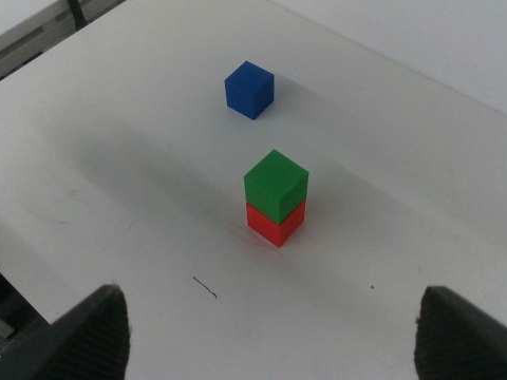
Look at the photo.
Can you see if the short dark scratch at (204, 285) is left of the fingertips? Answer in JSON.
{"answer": true}
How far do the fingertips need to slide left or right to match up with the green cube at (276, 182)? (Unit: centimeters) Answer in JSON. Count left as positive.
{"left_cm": -1.9}
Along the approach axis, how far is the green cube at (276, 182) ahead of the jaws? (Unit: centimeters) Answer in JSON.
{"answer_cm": 36.0}
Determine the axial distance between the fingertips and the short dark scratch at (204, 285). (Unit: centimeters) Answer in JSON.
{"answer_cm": 36.9}
